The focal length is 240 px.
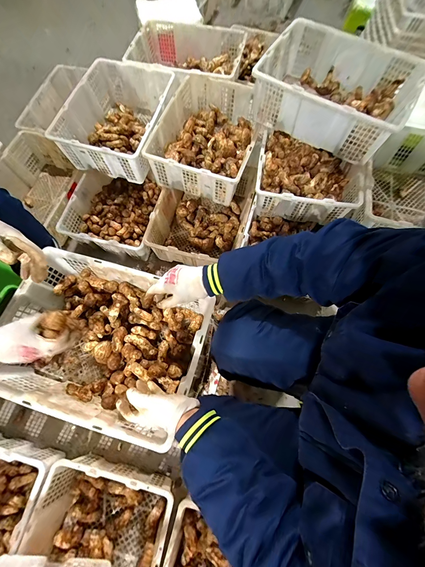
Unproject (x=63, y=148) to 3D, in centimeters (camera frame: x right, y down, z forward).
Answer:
(-55.7, -50.6, 91.3)

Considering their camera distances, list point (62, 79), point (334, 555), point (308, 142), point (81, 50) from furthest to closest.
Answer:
point (81, 50) → point (62, 79) → point (308, 142) → point (334, 555)

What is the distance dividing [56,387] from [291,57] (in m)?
1.49

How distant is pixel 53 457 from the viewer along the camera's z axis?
2.484ft

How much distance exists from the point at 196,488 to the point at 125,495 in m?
0.59

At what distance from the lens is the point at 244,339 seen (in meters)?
0.48

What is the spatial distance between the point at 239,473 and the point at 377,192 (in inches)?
43.89

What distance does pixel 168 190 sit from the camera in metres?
1.01

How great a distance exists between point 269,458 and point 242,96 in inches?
48.38

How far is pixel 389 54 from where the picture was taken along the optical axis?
86.2cm

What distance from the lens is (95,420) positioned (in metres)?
0.51

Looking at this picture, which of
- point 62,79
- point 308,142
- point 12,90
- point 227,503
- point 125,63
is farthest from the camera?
point 12,90

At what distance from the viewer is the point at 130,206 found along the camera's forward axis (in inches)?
42.67

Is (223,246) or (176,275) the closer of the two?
(176,275)

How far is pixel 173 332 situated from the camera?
711 mm

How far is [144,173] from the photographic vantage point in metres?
0.97

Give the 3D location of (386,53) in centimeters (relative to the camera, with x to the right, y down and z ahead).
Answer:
(61.1, -80.7, 85.5)

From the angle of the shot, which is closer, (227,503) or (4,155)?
(227,503)

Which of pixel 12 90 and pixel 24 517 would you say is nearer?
pixel 24 517

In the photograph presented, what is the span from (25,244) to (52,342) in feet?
0.67

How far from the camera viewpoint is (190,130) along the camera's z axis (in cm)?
96.3

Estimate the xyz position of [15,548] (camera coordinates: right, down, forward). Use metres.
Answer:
(-0.498, 0.667, 0.614)

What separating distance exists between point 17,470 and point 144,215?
39.09 inches
